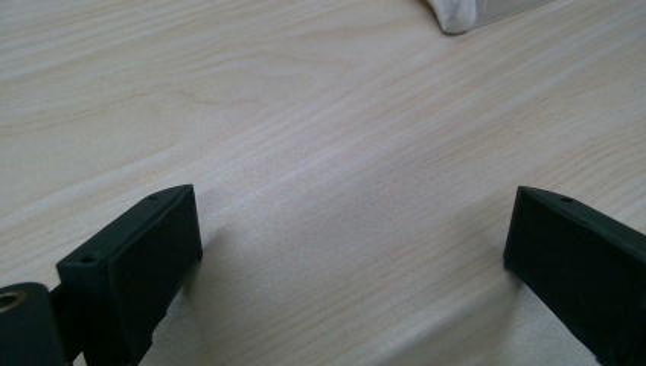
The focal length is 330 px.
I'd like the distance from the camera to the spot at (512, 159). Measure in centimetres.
The spot at (512, 159) sits about 11.7 cm away.
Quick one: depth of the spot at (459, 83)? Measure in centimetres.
It's about 13.2 cm away.
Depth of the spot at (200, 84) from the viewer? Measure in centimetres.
Roughly 13.2 cm from the viewpoint.
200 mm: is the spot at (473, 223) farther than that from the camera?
no
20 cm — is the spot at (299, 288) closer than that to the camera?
yes
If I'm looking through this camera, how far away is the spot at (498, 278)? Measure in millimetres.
Its depth is about 100 mm.
